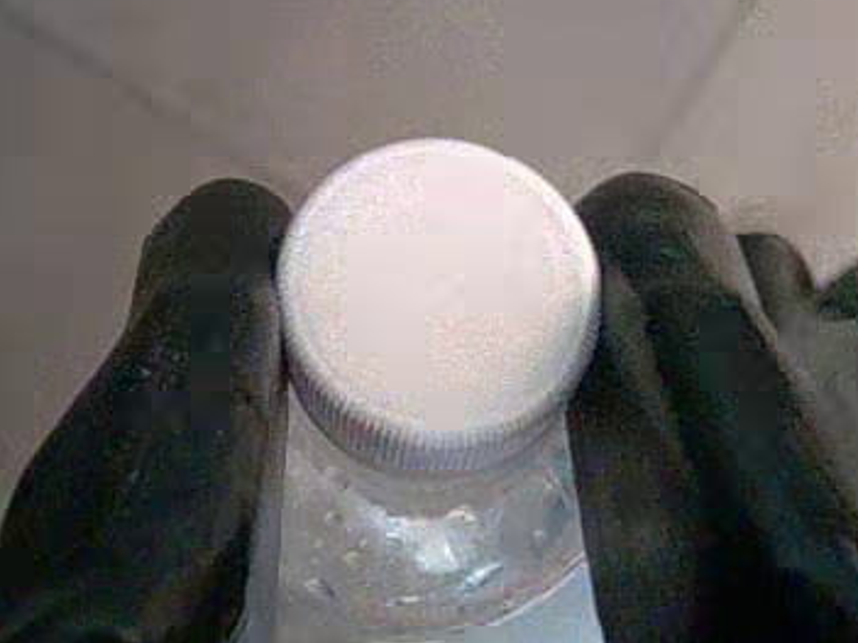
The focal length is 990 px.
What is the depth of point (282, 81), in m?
0.683
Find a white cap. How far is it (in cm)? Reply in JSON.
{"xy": [436, 275], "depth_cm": 8.4}
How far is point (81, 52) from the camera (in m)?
0.742
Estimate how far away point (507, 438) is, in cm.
8.0
